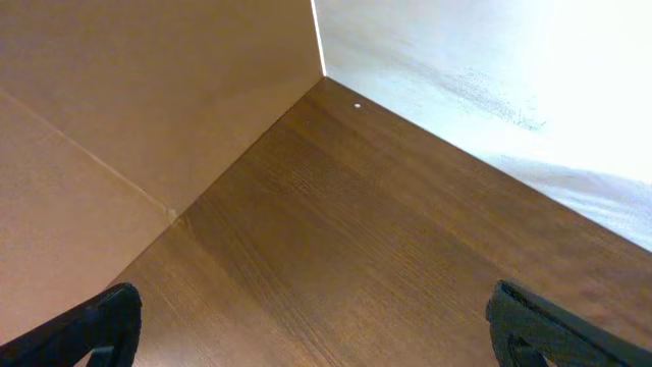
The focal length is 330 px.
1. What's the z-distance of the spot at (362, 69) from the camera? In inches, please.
24.8 in from the camera.
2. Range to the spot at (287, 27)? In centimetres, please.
That's 57.1 cm.
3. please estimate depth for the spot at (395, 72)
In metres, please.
I'd estimate 0.570 m.
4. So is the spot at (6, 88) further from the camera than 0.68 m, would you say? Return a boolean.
False
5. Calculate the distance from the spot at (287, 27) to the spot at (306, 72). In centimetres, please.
The distance is about 11.9 cm.
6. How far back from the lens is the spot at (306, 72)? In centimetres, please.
Approximately 67.9 cm.
